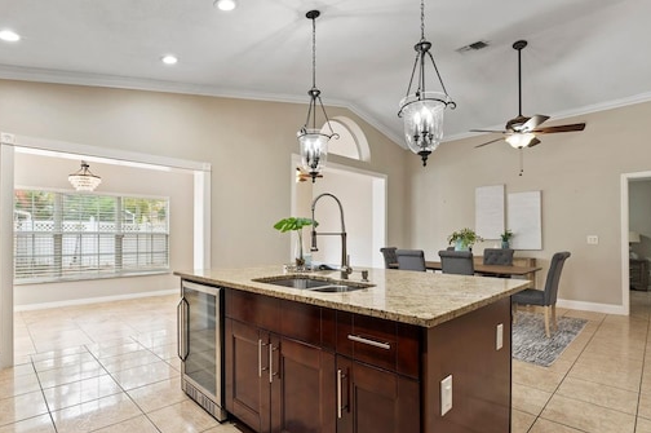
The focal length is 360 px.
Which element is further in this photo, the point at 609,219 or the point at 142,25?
the point at 609,219

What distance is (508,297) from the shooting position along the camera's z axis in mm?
2006

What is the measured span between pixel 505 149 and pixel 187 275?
5.70 metres

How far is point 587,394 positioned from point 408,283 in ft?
6.02

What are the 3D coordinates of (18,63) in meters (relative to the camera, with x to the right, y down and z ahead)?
(-2.75, -1.35, 3.20)

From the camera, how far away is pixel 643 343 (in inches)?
153

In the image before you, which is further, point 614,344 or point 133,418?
point 614,344

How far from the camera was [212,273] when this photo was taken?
2.64m

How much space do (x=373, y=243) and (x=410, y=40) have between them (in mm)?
3998

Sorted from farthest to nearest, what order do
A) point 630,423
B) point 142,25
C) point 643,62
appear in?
point 643,62
point 142,25
point 630,423

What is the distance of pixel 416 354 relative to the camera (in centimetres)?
126

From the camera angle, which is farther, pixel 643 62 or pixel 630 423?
pixel 643 62

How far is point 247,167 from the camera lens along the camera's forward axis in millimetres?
4715

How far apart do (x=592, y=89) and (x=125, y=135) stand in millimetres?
6030

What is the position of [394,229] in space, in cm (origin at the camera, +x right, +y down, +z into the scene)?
(133, 27, 701)

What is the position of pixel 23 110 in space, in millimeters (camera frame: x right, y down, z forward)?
(-2826, -982, 3322)

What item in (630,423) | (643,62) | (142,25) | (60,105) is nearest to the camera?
(630,423)

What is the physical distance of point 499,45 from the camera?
14.0 feet

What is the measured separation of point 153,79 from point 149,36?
101cm

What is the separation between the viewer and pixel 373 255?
285 inches

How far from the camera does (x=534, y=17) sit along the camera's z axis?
3.69 metres

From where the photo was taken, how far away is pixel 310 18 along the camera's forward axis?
3.18m

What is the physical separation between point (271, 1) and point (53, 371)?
3.67 metres
